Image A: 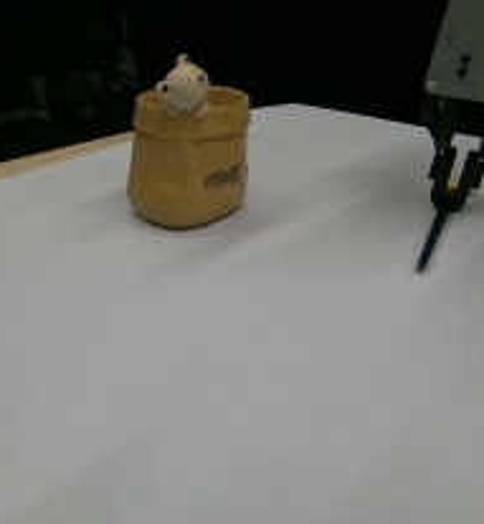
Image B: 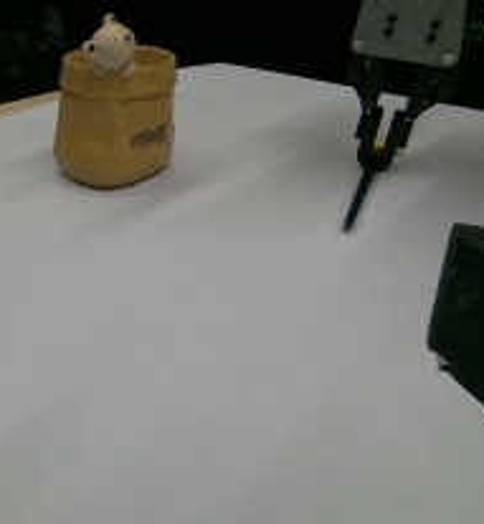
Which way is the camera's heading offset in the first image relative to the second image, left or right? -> left
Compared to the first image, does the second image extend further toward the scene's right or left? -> right
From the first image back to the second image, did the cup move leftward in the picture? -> yes
